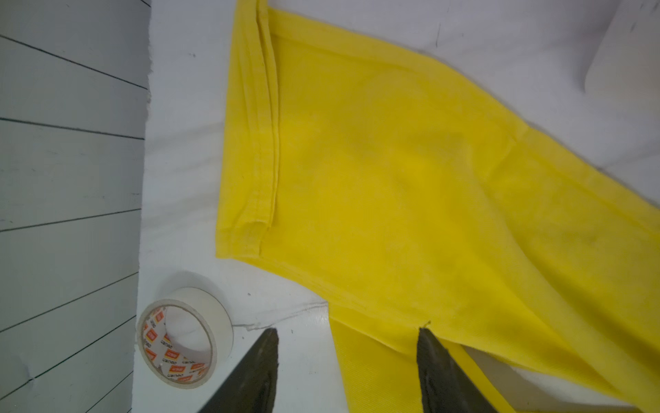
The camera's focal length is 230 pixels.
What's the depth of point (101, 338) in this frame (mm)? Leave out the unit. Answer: 272
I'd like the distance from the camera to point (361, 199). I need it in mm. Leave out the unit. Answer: 199
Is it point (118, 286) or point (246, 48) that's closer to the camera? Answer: point (246, 48)
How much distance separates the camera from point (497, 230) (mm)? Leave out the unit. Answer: 182
